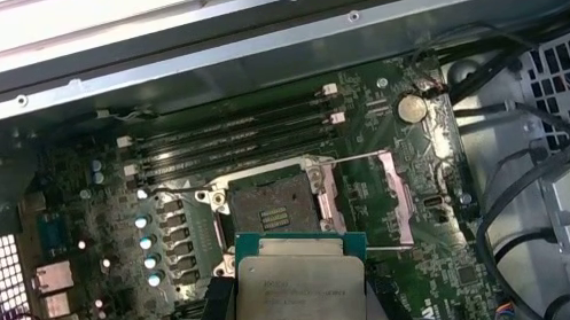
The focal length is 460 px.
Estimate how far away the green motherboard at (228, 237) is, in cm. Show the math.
Actual size ~ 28.5 cm
Endpoints: (69, 265), (476, 194)
Size in the image = sqrt((476 - 69)**2 + (265 - 194)**2) = 413 px
Distance = focal length * actual size / size in the image = 460 * 28.5 / 413 = 31.7 cm
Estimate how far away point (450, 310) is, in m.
0.316
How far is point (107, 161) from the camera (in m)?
0.328
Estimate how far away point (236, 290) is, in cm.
15.5
